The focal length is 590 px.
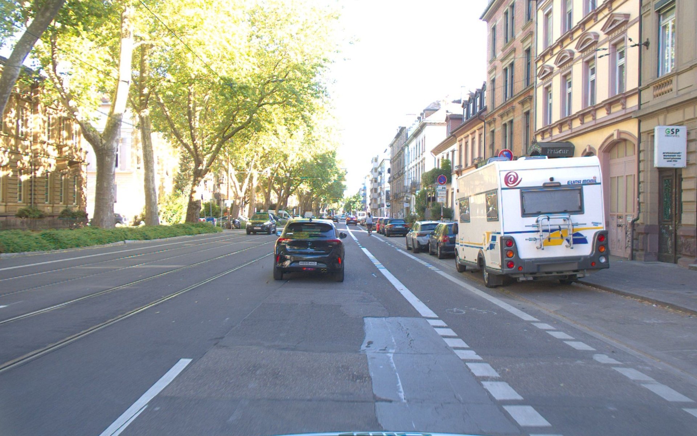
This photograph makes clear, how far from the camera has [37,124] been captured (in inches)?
1667

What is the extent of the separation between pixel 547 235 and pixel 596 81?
13022mm

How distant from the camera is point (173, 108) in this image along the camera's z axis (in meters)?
54.6

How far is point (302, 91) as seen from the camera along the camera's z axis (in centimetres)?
4261

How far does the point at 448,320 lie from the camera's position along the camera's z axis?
29.7 ft

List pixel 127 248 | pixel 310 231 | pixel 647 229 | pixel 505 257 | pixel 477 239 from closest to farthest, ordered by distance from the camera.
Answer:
1. pixel 505 257
2. pixel 310 231
3. pixel 477 239
4. pixel 647 229
5. pixel 127 248

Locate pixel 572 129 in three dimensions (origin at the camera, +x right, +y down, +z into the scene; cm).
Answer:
(941, -349, 2529)

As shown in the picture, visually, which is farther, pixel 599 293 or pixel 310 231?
pixel 310 231

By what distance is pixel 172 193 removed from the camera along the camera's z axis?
66.8 metres

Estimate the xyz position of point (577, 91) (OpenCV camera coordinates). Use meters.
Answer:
(9.46, -4.95, 24.83)

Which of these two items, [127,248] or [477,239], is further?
[127,248]

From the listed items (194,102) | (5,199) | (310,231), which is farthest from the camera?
(194,102)

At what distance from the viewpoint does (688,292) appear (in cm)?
1123

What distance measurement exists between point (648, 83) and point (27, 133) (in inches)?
1579

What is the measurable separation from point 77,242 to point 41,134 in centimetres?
2189

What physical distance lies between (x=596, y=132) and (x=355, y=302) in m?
16.1

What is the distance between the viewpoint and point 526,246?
1236cm

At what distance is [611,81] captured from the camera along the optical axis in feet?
71.0

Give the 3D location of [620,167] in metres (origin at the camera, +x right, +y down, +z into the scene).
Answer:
(9.79, -1.66, 21.54)

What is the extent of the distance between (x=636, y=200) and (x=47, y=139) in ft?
133

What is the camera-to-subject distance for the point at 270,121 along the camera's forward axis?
46.7 meters

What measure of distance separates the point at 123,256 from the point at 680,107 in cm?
1879

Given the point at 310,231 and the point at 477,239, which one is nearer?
the point at 310,231
